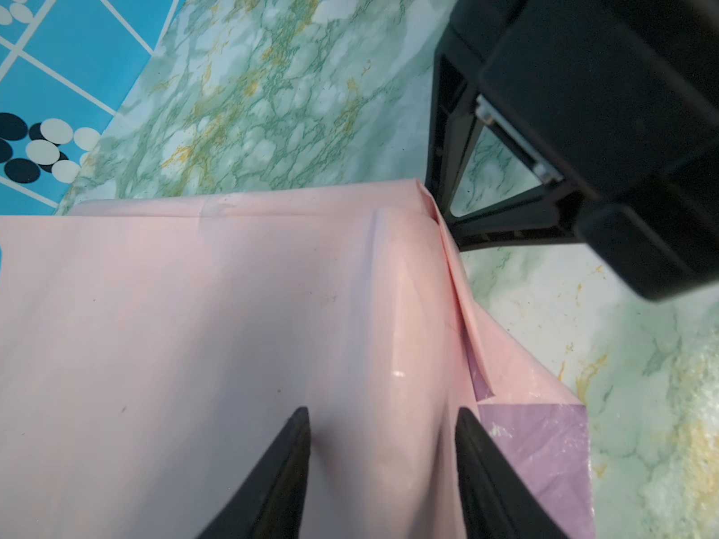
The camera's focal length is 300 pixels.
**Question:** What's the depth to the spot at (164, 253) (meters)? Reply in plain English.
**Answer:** The distance between the lens and the spot at (164, 253) is 0.141 metres.

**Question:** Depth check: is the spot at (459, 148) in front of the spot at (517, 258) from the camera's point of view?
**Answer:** Yes

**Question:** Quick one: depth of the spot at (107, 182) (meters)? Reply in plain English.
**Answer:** Looking through the camera, the spot at (107, 182) is about 0.316 metres away.

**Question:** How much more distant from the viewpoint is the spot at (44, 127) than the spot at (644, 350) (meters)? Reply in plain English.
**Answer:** The distance from the camera to the spot at (44, 127) exceeds that to the spot at (644, 350) by 0.215 metres.

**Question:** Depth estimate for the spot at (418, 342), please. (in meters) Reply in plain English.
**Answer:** The image puts the spot at (418, 342) at a depth of 0.083 metres.

